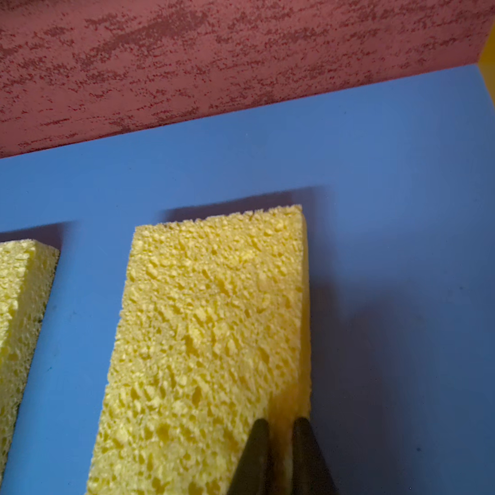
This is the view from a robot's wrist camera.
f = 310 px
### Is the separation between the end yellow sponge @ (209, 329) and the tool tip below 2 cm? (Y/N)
N.

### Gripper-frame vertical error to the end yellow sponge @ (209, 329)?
2.1 cm up.

